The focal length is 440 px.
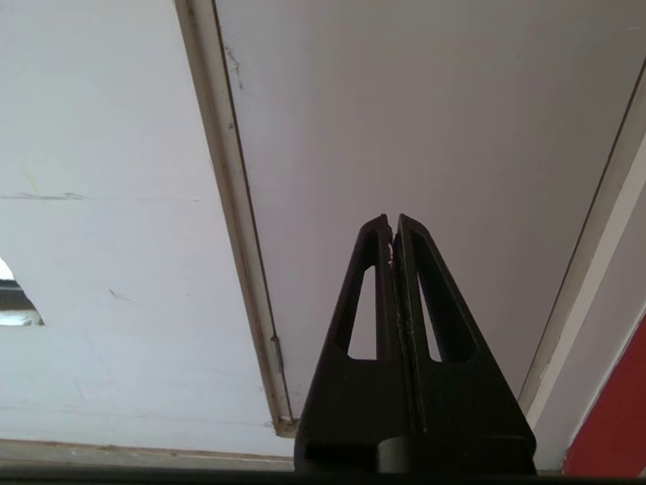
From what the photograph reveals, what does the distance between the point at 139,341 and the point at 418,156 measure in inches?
26.07

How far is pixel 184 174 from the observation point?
2.139 ft

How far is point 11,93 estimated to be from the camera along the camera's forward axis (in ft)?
2.01

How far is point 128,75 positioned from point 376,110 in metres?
0.32

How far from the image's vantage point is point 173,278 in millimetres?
785

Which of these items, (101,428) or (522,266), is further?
(101,428)

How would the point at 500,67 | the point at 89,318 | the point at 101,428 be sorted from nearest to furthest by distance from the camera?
the point at 500,67 → the point at 89,318 → the point at 101,428

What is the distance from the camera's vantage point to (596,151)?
0.57m

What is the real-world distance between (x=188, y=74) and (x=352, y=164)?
0.795 ft

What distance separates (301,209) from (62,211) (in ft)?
1.25

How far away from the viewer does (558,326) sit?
776mm

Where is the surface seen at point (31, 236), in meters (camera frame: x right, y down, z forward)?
(-0.485, -0.010, 0.769)

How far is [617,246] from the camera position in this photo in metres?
0.62

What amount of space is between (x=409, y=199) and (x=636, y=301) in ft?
1.34

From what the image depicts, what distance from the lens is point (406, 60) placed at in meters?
0.54

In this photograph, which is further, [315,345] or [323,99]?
[315,345]

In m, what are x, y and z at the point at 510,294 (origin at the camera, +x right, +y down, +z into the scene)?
(0.328, 0.090, 0.746)

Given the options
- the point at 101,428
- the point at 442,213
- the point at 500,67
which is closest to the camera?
the point at 500,67

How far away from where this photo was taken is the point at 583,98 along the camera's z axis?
1.763 ft

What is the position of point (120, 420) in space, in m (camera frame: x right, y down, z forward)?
(-0.498, 0.442, 1.117)

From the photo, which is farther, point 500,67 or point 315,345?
point 315,345

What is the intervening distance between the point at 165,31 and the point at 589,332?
79.1cm

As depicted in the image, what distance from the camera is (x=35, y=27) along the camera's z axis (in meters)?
0.56
